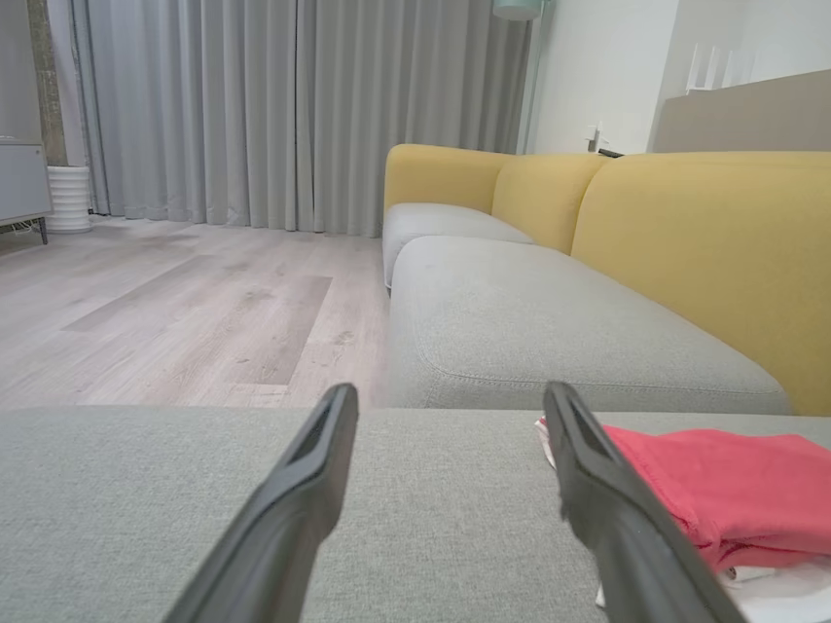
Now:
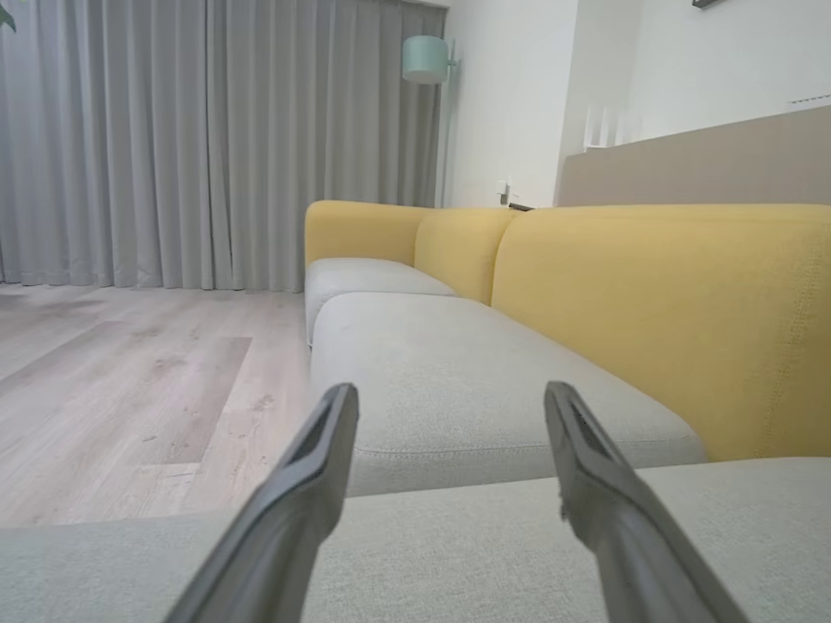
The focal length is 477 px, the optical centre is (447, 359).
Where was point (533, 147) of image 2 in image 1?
[629, 89]
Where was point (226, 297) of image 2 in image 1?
[307, 238]
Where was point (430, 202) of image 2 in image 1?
[512, 147]
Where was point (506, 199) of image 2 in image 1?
[595, 145]
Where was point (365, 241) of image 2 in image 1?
[444, 187]
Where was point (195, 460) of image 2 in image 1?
[283, 383]
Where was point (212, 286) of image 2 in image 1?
[295, 228]
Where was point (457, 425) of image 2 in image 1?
[539, 359]
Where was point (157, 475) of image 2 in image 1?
[249, 393]
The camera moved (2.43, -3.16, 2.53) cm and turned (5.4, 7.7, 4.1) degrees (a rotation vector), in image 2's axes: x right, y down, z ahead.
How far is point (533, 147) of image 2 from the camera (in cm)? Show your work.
In image 1: (629, 89)
Lens distortion: small
Without the rotation = (629, 89) rotated by (-5.4, -7.7, -4.1) degrees = (536, 145)
Shift in x = 536 − 533 = 3 px, too small to triangulate
Estimated depth ≈ 201.6 cm
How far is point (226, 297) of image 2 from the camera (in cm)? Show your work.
In image 1: (307, 238)
Lens distortion: small
Without the rotation = (307, 238) rotated by (-5.4, -7.7, -4.1) degrees = (230, 293)
Shift in x = 230 − 226 = 4 px, too small to triangulate
Estimated depth ≈ 304.4 cm
